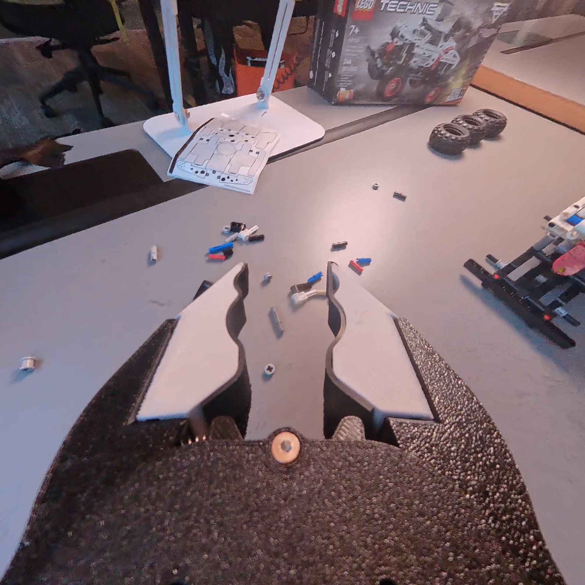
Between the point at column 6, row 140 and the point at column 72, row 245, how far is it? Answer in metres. They're about 2.019 m apart.
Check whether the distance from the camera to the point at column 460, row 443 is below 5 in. yes
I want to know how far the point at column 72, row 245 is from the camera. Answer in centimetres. That's 22.6 cm.
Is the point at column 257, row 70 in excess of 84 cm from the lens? yes
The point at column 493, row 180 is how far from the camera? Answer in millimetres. I'd estimate 351 mm.
